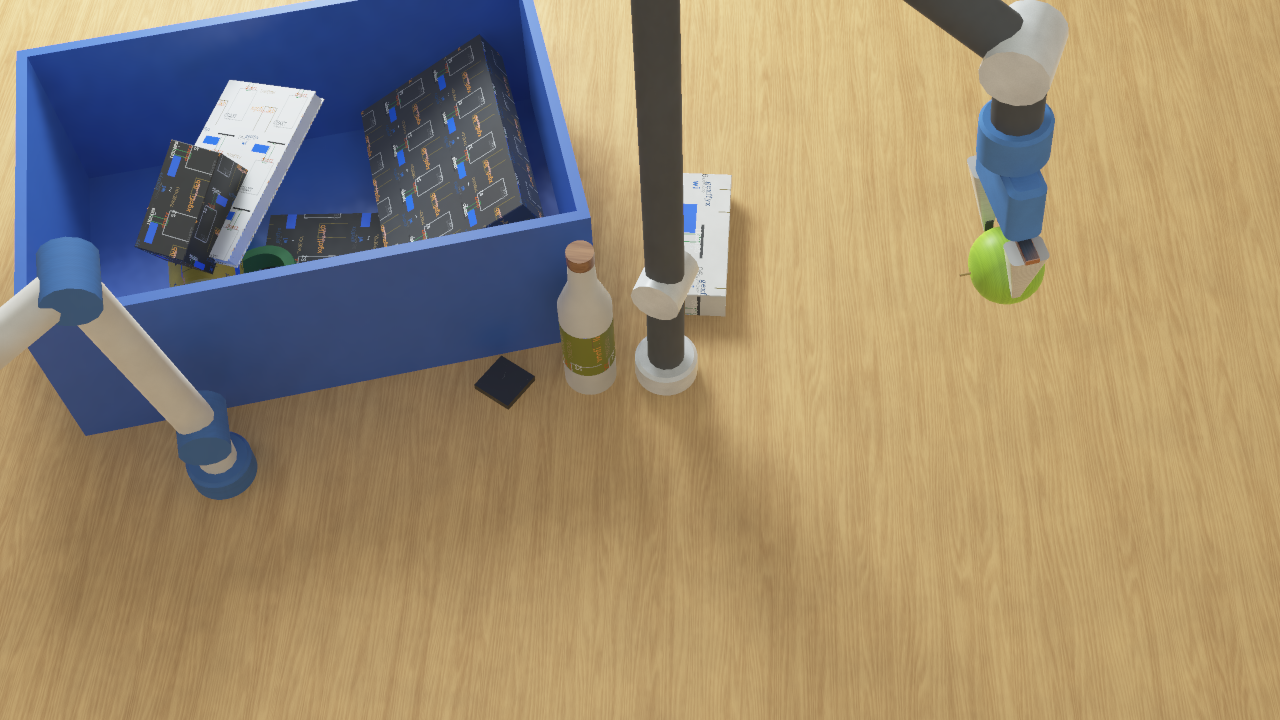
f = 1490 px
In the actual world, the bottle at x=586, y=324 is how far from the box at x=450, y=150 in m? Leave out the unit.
0.33

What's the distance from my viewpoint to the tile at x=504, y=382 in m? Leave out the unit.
1.72

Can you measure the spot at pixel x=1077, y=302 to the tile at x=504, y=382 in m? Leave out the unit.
0.68

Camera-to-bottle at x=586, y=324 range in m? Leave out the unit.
1.60

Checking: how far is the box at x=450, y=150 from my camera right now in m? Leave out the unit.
1.78

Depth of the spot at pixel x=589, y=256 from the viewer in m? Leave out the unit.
1.54

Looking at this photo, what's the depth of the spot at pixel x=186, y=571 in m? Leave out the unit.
1.61

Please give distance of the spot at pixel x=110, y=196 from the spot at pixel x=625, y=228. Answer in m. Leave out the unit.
0.66

